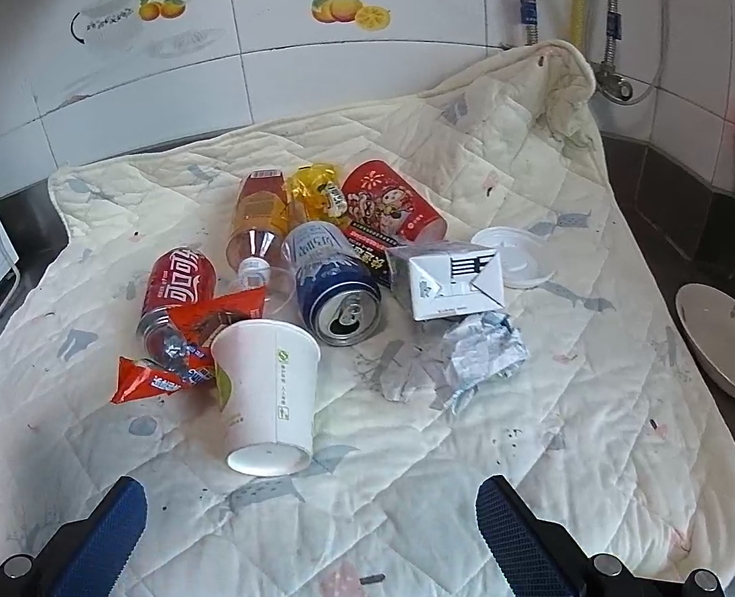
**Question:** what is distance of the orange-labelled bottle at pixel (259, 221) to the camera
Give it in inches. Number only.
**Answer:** 15.4

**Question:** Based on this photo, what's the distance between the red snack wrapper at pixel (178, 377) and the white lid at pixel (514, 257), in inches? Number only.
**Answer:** 13.8

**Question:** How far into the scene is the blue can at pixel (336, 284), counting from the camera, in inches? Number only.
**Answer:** 12.0

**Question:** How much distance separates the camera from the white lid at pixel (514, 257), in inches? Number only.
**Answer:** 16.9

